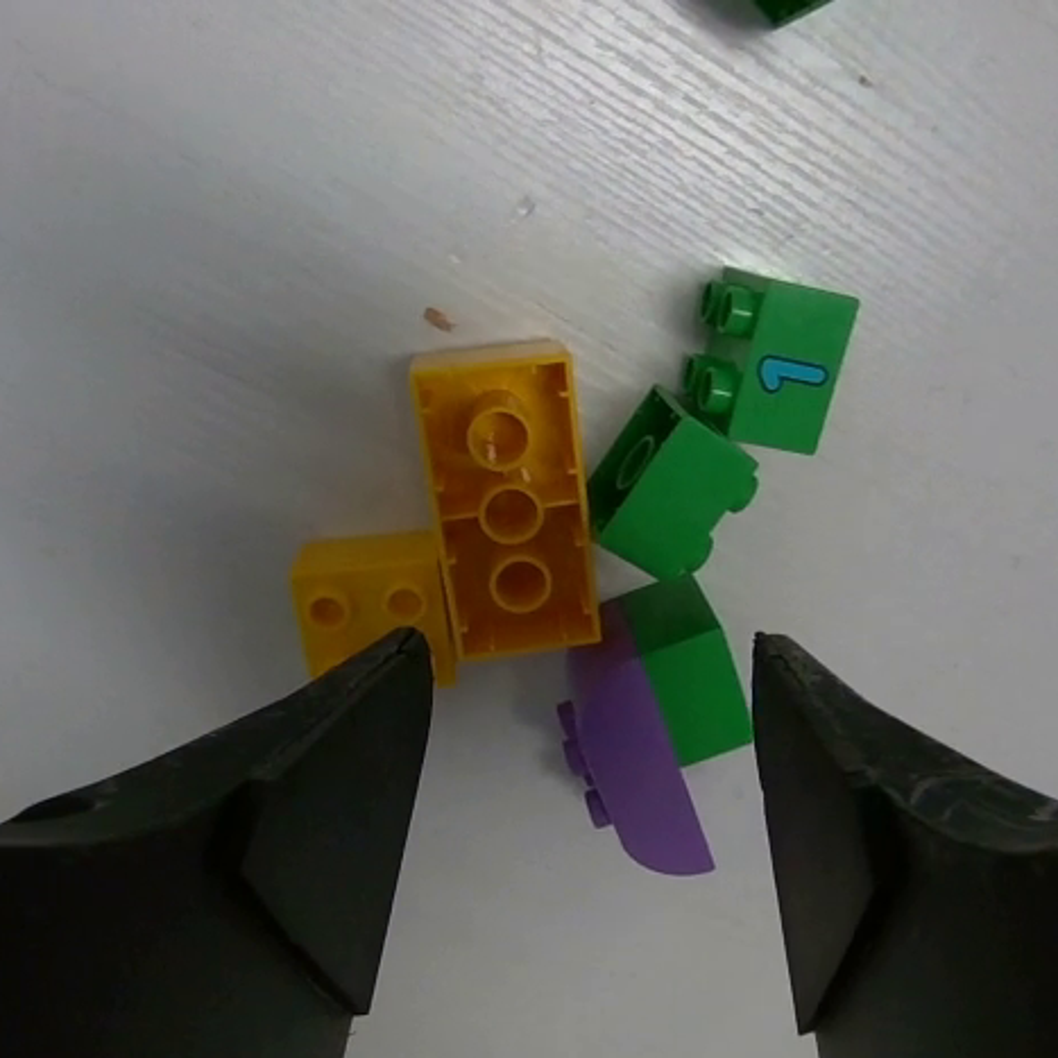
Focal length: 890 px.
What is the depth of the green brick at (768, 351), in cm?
16.9
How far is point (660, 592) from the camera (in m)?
0.213
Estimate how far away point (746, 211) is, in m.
0.190
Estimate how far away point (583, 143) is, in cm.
18.0
